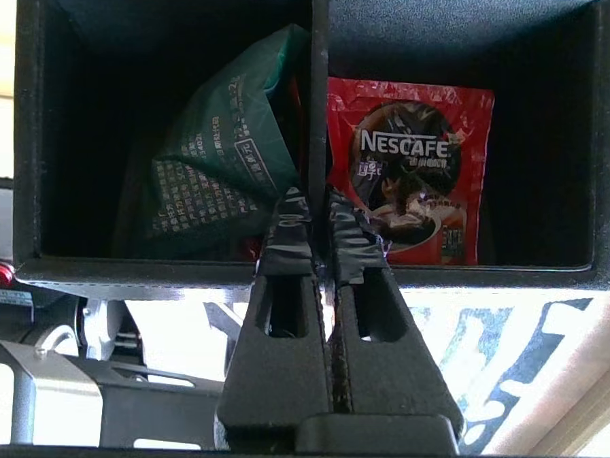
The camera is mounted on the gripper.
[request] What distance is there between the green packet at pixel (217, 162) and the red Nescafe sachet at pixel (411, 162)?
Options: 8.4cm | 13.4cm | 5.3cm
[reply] 8.4cm
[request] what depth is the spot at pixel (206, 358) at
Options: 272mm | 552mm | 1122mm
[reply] 552mm
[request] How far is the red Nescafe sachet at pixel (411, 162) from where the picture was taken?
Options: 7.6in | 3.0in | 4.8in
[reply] 7.6in
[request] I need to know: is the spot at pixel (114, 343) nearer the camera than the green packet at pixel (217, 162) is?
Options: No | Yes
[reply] No
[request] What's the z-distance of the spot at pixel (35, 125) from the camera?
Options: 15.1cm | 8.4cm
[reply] 15.1cm
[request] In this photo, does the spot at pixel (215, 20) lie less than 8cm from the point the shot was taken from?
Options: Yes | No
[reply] No
